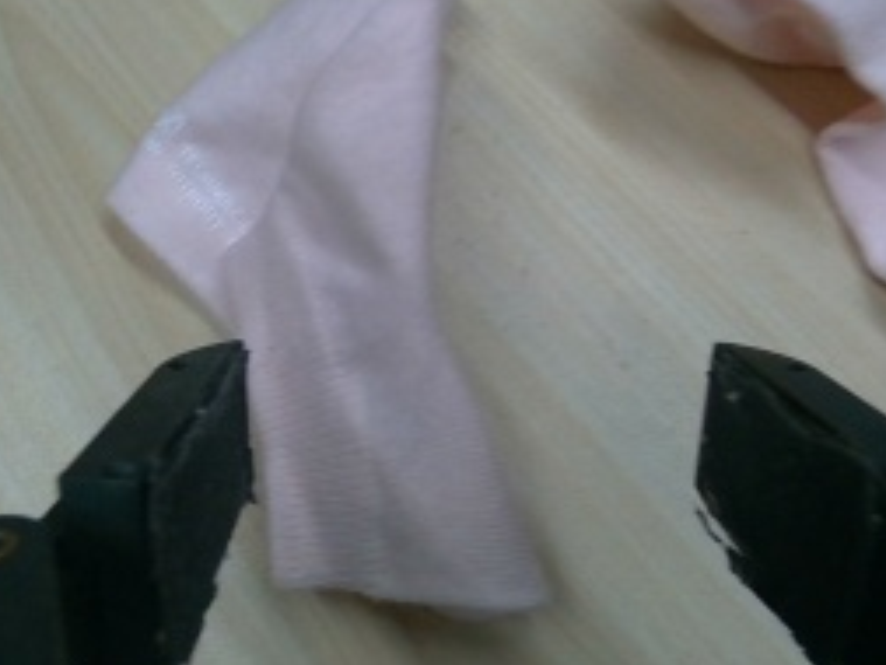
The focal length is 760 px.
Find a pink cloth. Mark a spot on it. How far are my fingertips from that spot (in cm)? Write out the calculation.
Where the fingertips would meet: at (468, 390), depth ≈ 11.2 cm
Pink cloth: at (271, 187), depth ≈ 15.7 cm
Ahead = object depth - fingertip depth = 15.7 - 11.2 = 4.5 cm
Right of the fingertips ≈ -3.7 cm
Down from the fingertips ≈ -3.9 cm
Total distance = √(ahead² + right² + down²) = √(4.5² + (-3.7)² + (-3.9)²) = 7.0 cm
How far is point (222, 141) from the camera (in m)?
0.16
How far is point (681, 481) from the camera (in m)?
0.14
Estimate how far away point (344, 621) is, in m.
0.14
